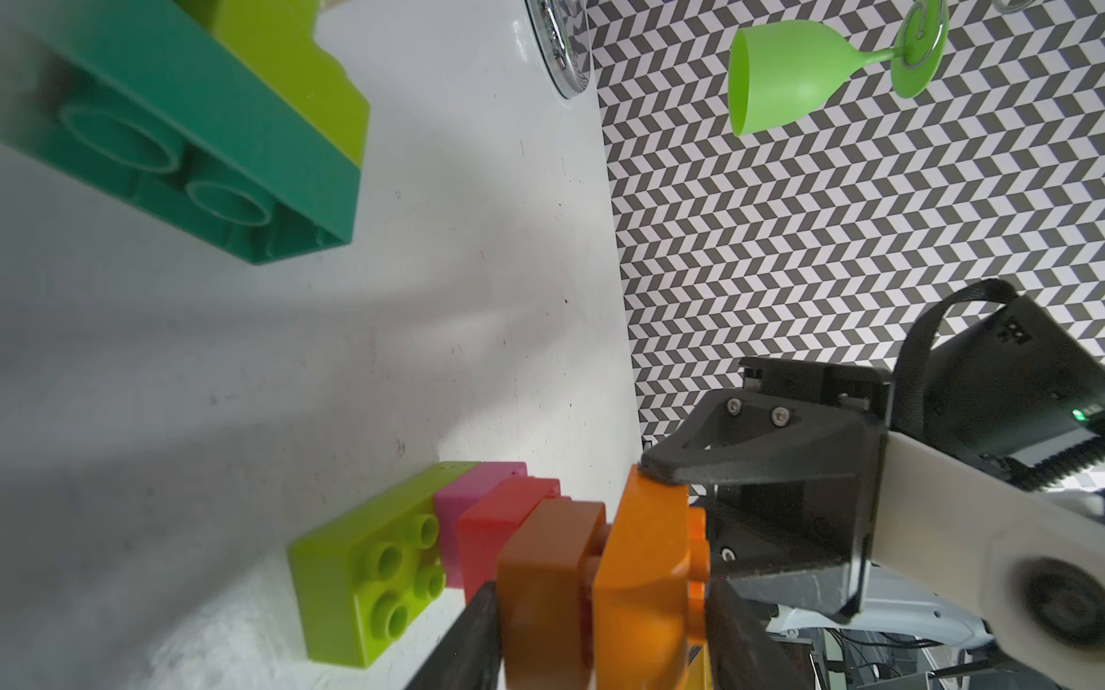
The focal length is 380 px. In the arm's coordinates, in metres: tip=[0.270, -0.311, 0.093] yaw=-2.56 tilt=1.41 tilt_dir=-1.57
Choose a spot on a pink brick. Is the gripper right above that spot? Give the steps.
Pink brick: at (473, 485)
Spot straight below the gripper: (399, 590)
Offset right in the picture ≈ 0.014 m
Offset up in the picture ≈ 0.030 m
Picture right, in the arm's axes = (cos(yaw), sin(yaw)) = (cos(-2.56), sin(-2.56)) = (-0.836, -0.549)
Picture up, in the arm's axes = (-sin(yaw), cos(yaw)) = (0.549, -0.836)
Move = offset right * picture right + offset up * picture up = 0.014 * (-0.836, -0.549) + 0.030 * (0.549, -0.836) = (0.005, -0.033) m
Target = tip + move = (0.270, -0.311) + (0.005, -0.033) = (0.275, -0.344) m
Length of the move = sqrt(0.005^2 + (-0.033)^2) = 0.033 m
Lined up (within 0.02 m)? 0.033 >= 0.02, so no
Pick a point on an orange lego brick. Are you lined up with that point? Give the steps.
Orange lego brick: at (543, 583)
Spot straight below the gripper: (399, 590)
Offset right in the picture ≈ -0.021 m (measured parallel to the ground, though from here the point appears right of the landing spot)
Offset up in the picture ≈ 0.002 m
Picture right, in the arm's axes = (cos(yaw), sin(yaw)) = (cos(-2.56), sin(-2.56)) = (-0.836, -0.549)
Picture up, in the arm's axes = (-sin(yaw), cos(yaw)) = (0.549, -0.836)
Move = offset right * picture right + offset up * picture up = -0.021 * (-0.836, -0.549) + 0.002 * (0.549, -0.836) = (0.019, 0.010) m
Target = tip + move = (0.270, -0.311) + (0.019, 0.010) = (0.289, -0.301) m
Length of the move = sqrt(0.019^2 + 0.010^2) = 0.021 m
Lined up (within 0.02 m)? 0.021 >= 0.02, so no
